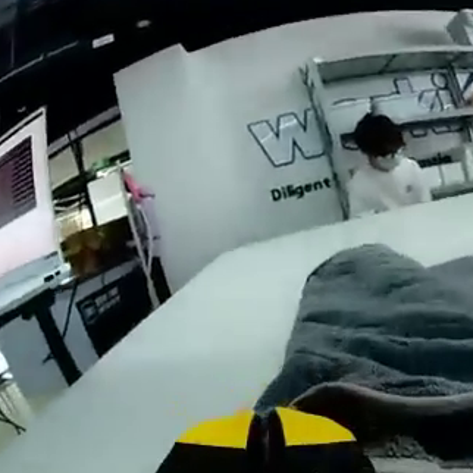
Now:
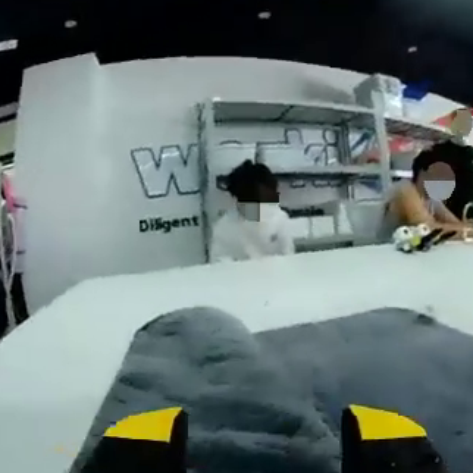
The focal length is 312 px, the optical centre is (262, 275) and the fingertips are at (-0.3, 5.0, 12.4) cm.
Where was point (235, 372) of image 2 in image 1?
[424, 292]
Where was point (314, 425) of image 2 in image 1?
out of view
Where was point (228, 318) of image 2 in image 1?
[397, 253]
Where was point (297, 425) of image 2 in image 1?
out of view
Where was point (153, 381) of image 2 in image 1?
[340, 314]
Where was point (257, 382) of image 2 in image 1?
[447, 298]
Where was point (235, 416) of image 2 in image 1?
[436, 326]
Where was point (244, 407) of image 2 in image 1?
[443, 318]
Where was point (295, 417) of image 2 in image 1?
out of view
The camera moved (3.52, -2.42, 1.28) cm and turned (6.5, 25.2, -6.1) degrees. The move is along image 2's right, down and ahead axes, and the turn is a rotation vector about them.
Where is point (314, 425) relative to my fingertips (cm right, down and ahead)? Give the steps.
Same point in image 1: out of view, so can't triangulate
Depth ≈ 17.2 cm
Right of the camera ≈ 3.1 cm
Down from the camera ≈ 9.1 cm
From the fingertips = (right, down, depth) - fingertips = (3.1, 9.1, 17.2) - (-0.3, 5.0, 12.4) = (3.4, 4.1, 4.8) cm
Between the fingers? no
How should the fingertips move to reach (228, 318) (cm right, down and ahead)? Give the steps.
Same point in image 1: (397, 253)
Lens distortion: too large to triangulate
Depth ≈ 36.7 cm
Right of the camera = (x - centre x) * depth / focal length = (228 - 262) * 36.7 / 312 = -4.0 cm
Down from the camera = (y - centre y) * depth / focal length = (318 - 275) * 36.7 / 312 = 5.1 cm
From the fingertips = (right, down, depth) - fingertips = (-4.0, 5.1, 36.7) - (-0.3, 5.0, 12.4) = (-3.7, 0.1, 24.3) cm
Between the fingers? no
